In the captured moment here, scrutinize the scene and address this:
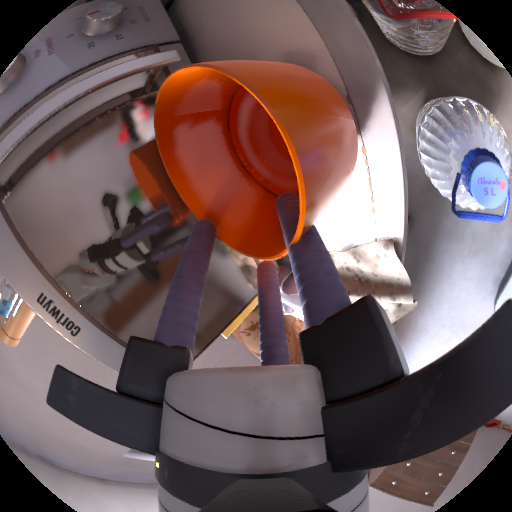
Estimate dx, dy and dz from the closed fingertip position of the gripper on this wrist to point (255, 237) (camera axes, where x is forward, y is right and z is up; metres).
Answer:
(-0.010, 0.002, -0.006)

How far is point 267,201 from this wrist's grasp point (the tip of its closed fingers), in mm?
34

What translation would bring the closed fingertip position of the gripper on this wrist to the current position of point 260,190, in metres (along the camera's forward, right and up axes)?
(0.021, 0.006, 0.040)

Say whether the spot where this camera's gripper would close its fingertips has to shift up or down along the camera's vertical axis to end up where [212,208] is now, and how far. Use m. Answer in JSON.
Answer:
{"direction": "up", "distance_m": 0.019}

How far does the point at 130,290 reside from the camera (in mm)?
143

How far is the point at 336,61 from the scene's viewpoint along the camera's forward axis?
65 millimetres

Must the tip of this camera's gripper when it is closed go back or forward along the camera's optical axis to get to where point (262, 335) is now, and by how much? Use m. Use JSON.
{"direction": "back", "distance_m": 0.034}

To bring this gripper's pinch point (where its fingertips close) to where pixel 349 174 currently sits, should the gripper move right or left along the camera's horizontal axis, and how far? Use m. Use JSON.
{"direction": "right", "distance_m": 0.053}

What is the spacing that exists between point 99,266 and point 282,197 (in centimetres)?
15.4

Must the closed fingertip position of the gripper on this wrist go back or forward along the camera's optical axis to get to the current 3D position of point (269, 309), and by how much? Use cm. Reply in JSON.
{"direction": "back", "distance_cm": 2.4}

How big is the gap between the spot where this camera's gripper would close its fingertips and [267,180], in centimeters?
5.7

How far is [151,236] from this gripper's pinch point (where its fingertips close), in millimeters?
90

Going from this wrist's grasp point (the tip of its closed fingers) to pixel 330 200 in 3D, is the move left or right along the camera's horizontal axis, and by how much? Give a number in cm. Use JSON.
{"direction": "right", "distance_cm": 3.7}

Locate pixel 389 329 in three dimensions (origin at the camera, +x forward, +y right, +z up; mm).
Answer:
(34, 31, -17)

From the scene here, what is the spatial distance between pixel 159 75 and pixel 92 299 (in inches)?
8.27

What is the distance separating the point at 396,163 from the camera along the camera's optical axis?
9.1cm

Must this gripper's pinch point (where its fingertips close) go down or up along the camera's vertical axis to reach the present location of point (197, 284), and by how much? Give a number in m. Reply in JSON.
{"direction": "down", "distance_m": 0.032}

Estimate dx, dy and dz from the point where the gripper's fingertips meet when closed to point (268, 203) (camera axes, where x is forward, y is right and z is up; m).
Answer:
(0.014, 0.013, 0.026)

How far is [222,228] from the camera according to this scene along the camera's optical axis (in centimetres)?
13.9

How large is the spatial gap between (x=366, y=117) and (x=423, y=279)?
2.248 feet
